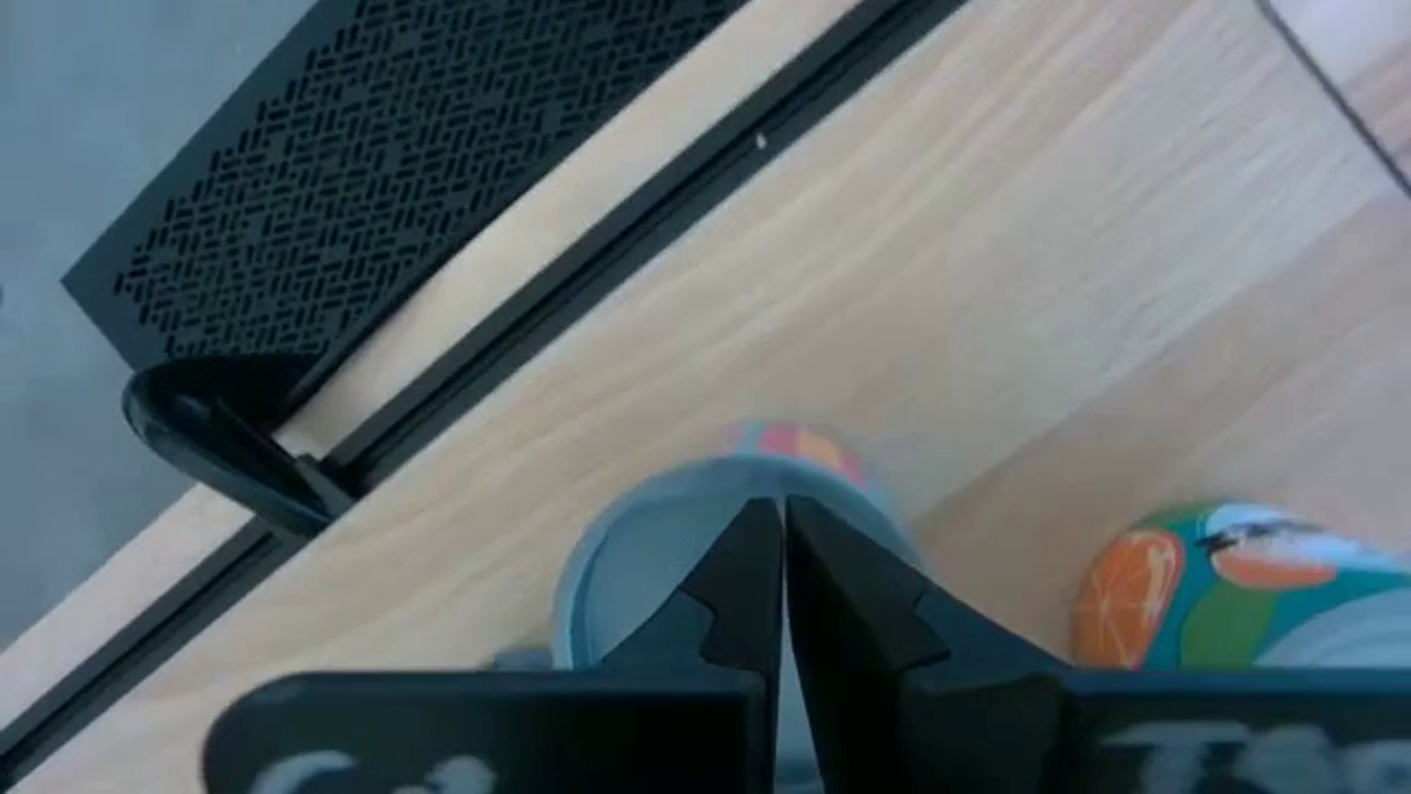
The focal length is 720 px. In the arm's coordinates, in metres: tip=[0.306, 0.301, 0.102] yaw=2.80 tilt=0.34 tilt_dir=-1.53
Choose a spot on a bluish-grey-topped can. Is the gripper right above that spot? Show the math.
Bluish-grey-topped can: at (664, 561)
Going straight down, the gripper lands at: (789, 477)
Error right in the image ≈ -0.020 m
Error up in the image ≈ -0.008 m
Image right, in the arm's axes = (cos(yaw), sin(yaw)) = (cos(2.80), sin(2.80)) = (-0.942, 0.335)
Image up, in the arm's axes = (-sin(yaw), cos(yaw)) = (-0.335, -0.942)
Move = error right × image right + error up × image up = -0.020 × (-0.942, 0.335) + (-0.008) × (-0.335, -0.942) = (0.022, 0.001) m
Target = tip + move = (0.306, 0.301) + (0.022, 0.001) = (0.328, 0.302) m
Distance to move = √(0.022² + 0.001²) = 0.022 m
Lined up (within 0.02 m)? 0.022 ≥ 0.02, so no
